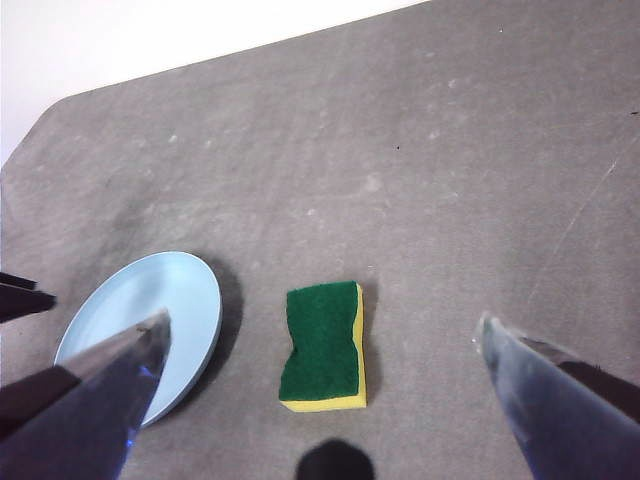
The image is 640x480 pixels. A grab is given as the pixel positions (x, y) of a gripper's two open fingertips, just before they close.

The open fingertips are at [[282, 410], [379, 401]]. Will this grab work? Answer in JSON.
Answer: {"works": false, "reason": "off_balance"}

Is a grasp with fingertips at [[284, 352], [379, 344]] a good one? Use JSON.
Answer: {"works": true}

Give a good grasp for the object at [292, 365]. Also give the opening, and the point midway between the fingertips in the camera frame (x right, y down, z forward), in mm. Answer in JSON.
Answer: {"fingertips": [[286, 354], [375, 342]], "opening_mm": 83, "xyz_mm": [2, 96, 391]}

